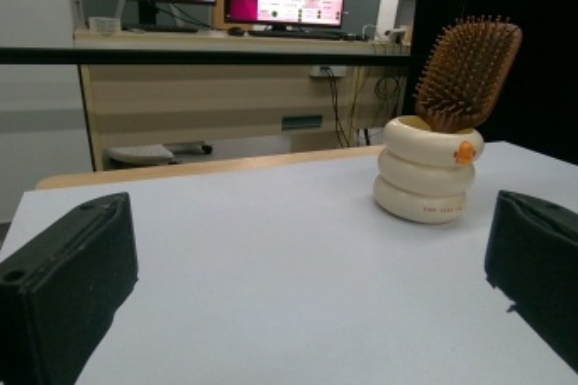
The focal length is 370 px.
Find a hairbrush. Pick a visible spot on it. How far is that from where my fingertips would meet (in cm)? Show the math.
Where the fingertips would meet: at (301, 207), depth ≈ 11.4 cm
Hairbrush: at (472, 53), depth ≈ 39.1 cm
Ahead = object depth − fingertip depth = 39.1 − 11.4 = 27.7 cm
Right of the fingertips ≈ 20.6 cm
Down from the fingertips ≈ -14.6 cm
Total distance = √(ahead² + right² + down²) = √(27.7² + 20.6² + (-14.6)²) = 37.5 cm
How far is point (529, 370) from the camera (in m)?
0.228
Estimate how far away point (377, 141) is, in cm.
189.9
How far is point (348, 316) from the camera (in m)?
0.264
